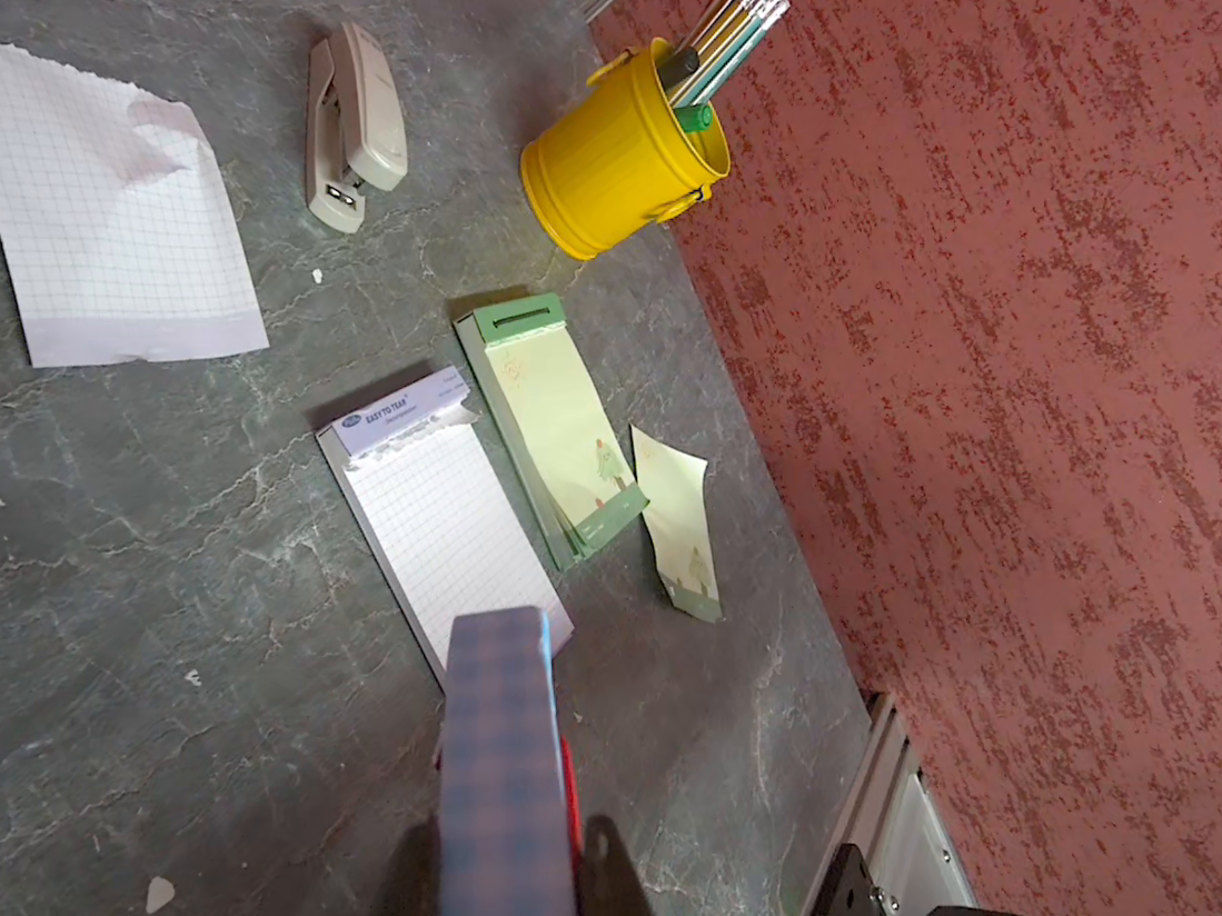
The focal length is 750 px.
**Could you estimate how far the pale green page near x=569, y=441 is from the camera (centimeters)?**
44.4 centimeters.

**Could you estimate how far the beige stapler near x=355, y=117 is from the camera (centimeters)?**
35.7 centimeters.

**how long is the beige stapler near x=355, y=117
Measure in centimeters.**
9.8 centimeters.

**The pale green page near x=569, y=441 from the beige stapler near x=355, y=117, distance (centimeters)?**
20.2 centimeters.

